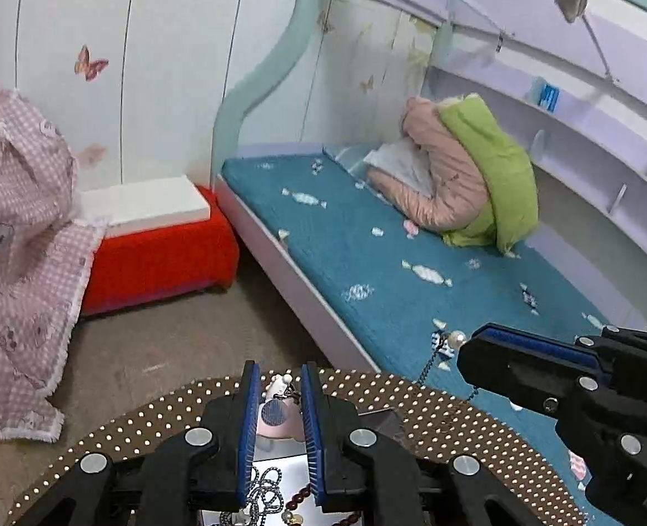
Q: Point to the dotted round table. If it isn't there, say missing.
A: column 146, row 418
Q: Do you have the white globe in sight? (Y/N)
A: N
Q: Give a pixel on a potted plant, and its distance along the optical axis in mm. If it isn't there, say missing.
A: missing
